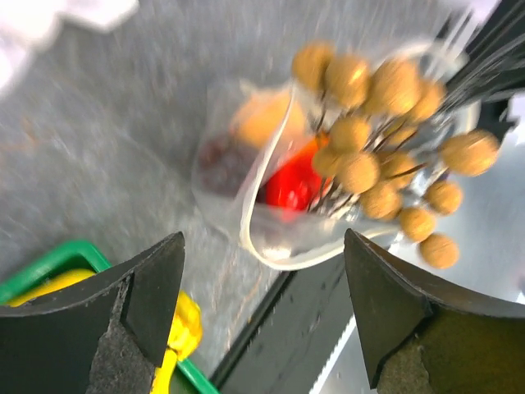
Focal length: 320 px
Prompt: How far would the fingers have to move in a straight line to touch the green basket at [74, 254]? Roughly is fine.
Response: The green basket at [74, 254] is 0.19 metres away.

